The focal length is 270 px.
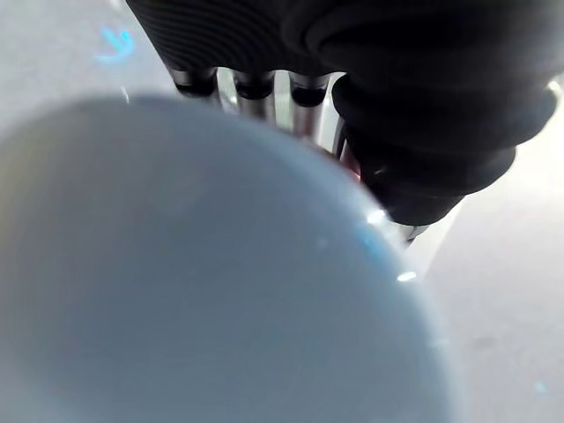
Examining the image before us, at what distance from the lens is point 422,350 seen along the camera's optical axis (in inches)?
6.40

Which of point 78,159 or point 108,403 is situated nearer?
point 108,403

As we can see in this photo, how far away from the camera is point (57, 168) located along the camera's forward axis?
0.13 m

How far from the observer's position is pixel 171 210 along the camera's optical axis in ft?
0.38

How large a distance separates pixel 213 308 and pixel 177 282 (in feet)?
0.06

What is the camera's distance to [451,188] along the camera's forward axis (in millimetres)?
66

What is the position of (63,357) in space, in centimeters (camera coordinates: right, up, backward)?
(-8.2, -5.0, -9.6)

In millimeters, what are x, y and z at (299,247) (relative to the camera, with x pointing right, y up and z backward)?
(4, -12, -113)

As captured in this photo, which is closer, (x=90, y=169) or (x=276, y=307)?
(x=276, y=307)

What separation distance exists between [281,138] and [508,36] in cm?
9.4

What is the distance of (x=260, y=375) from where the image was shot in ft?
0.32

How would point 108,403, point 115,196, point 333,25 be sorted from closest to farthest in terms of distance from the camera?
point 333,25 → point 108,403 → point 115,196

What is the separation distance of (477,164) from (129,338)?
4.83 inches

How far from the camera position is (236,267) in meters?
0.11

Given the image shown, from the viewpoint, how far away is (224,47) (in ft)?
0.20

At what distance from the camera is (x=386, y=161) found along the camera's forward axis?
0.07 metres

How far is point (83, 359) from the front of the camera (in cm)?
9.6

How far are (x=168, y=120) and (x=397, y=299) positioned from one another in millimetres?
155

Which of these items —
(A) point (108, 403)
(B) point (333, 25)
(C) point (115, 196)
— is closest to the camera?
(B) point (333, 25)

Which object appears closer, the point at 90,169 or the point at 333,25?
the point at 333,25

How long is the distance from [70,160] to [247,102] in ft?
0.33

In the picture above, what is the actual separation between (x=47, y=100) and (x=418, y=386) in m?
0.50

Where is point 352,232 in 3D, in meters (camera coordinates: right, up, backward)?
(0.028, -0.006, -0.122)
